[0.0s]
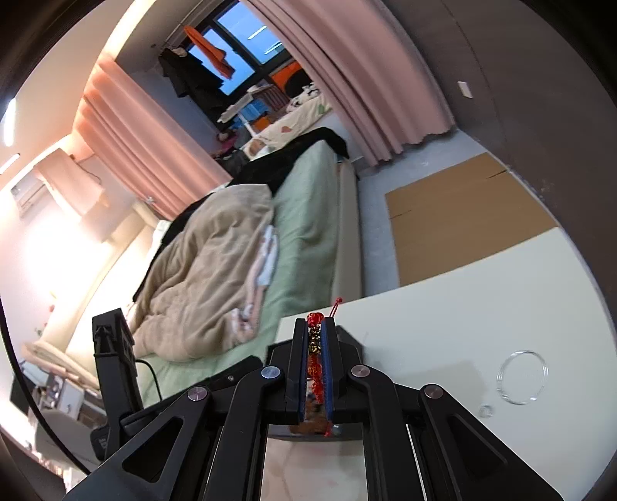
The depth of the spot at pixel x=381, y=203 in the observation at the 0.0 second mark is 1239 mm.
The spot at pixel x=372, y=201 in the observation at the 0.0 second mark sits 1297 mm from the camera.
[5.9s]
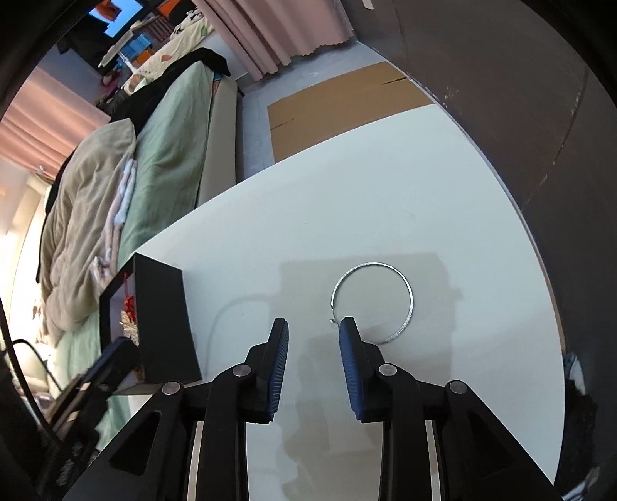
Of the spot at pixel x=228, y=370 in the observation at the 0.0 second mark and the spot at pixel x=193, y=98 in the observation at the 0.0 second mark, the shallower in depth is the spot at pixel x=228, y=370 in the observation at the 0.0 second mark.
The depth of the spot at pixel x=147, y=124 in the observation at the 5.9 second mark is 563 mm.
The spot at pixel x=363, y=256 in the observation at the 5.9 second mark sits 151 mm from the camera.
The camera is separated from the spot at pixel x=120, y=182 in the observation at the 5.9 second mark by 395 mm.
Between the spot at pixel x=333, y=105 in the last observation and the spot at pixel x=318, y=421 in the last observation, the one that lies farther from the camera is the spot at pixel x=333, y=105 in the last observation.
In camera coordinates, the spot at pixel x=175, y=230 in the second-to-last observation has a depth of 815 mm.
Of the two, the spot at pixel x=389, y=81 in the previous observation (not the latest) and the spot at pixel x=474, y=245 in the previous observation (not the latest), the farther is the spot at pixel x=389, y=81 in the previous observation (not the latest).
